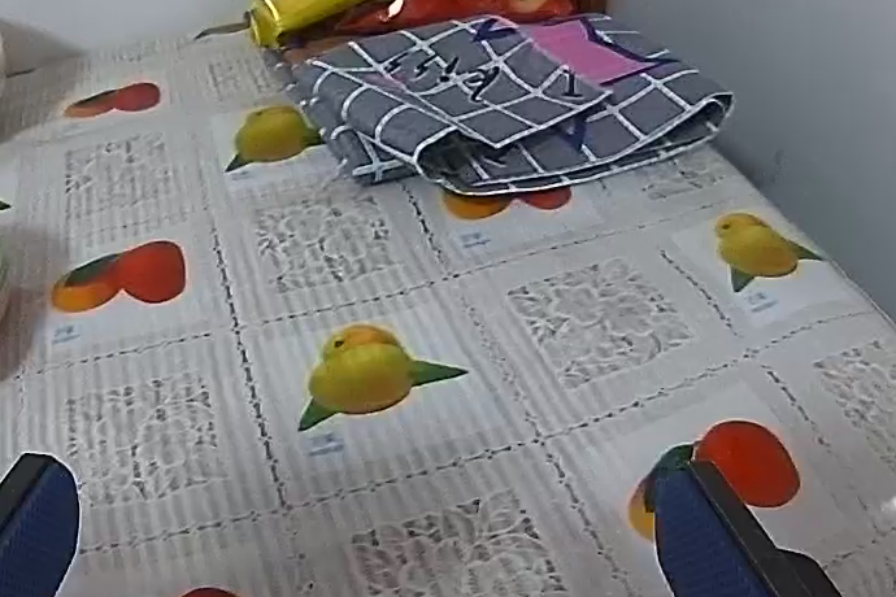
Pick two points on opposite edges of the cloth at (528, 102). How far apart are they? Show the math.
Real size ≈ 29.2 cm
Opposite edges: (306, 115), (726, 92)
Size in the image = √((726 - 306)² + (115 - 92)²) = 421 px
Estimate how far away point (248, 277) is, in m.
0.461
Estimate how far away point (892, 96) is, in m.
0.486
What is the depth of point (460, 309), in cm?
43.1
